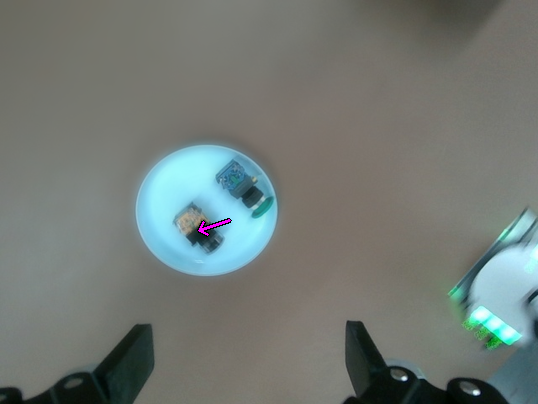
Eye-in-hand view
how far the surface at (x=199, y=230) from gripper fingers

~28 centimetres.

